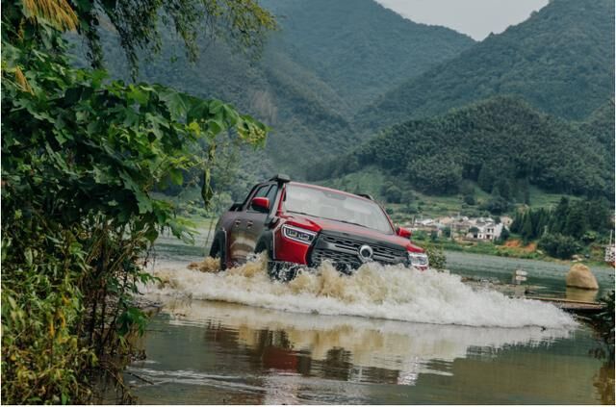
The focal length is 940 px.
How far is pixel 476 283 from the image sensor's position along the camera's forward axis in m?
26.9

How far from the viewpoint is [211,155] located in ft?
20.9

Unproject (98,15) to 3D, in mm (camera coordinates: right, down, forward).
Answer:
(-2411, -2161, 10789)

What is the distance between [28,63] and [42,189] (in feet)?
2.40

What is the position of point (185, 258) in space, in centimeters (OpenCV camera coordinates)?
(-333, 149, 2541)

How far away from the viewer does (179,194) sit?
7.18 meters

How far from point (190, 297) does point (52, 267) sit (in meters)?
7.04

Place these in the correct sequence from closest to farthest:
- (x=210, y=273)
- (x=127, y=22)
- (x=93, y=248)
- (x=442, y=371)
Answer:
(x=93, y=248)
(x=442, y=371)
(x=127, y=22)
(x=210, y=273)

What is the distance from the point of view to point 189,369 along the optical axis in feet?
21.3

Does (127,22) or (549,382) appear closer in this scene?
(549,382)

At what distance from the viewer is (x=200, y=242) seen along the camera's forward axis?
43781 mm

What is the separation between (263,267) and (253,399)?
7.96 metres

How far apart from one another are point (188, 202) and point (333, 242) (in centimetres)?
524

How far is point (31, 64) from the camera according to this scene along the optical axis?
5.45 meters

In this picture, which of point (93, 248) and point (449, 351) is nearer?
point (93, 248)

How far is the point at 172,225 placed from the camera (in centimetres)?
585

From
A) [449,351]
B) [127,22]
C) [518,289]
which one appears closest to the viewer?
[449,351]

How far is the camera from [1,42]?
521 centimetres

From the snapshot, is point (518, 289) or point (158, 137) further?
point (518, 289)

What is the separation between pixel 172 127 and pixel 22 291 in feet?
4.00

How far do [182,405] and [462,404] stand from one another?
1886 mm

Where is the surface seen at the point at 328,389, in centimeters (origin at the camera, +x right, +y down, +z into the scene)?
(14, 122, 615)

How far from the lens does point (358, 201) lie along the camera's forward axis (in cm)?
1480
